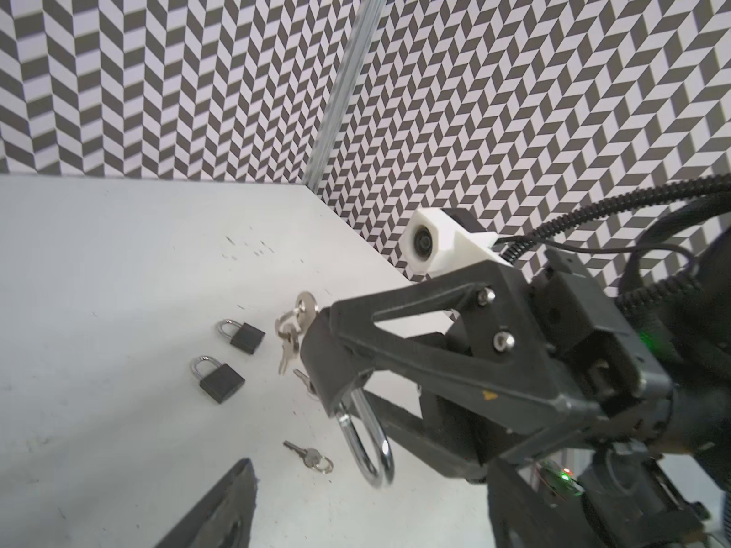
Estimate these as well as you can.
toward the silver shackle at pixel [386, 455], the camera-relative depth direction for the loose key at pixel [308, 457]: closer
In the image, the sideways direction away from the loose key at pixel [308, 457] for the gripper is right.
